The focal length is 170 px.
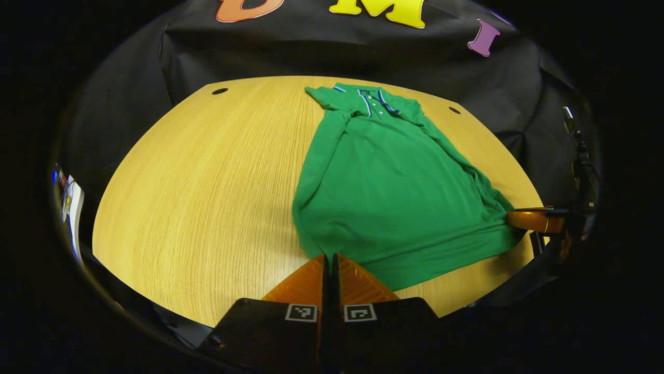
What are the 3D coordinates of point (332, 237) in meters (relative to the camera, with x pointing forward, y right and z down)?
(0.163, 0.001, 0.055)

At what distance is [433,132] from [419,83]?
41.6cm

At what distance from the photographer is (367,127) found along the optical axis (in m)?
0.286

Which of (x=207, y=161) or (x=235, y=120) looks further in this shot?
(x=235, y=120)

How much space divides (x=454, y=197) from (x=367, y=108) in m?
0.272

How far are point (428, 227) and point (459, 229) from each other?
55 millimetres

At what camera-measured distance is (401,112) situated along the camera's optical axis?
32.5 cm

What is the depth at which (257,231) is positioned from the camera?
0.164 m

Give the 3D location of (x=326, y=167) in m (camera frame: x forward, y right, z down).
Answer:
(0.220, -0.006, -0.034)

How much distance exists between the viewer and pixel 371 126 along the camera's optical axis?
290 mm

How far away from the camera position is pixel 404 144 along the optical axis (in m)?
0.265

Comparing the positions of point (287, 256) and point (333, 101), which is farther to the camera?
point (333, 101)

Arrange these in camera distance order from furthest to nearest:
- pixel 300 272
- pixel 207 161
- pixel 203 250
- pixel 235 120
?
pixel 235 120 → pixel 207 161 → pixel 203 250 → pixel 300 272

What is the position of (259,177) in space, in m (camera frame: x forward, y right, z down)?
(0.203, -0.093, -0.018)

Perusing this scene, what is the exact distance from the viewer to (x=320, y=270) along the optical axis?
11.0 centimetres

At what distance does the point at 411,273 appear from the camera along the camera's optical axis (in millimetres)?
144

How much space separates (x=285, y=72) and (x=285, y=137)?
16.80 inches

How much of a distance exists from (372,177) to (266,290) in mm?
200

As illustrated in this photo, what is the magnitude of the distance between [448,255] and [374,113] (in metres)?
0.329

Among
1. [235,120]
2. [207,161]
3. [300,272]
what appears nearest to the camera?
[300,272]

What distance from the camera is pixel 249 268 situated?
0.140 metres

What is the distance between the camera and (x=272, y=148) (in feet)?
0.776
